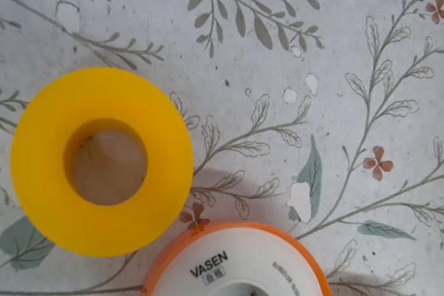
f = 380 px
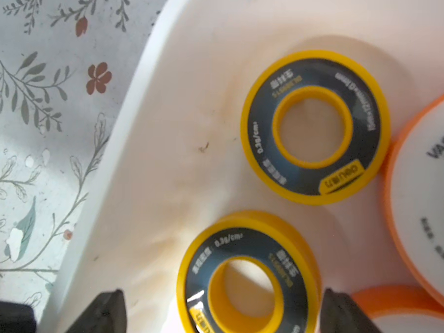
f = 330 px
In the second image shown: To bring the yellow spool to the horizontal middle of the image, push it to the left.
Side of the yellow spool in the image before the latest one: left.
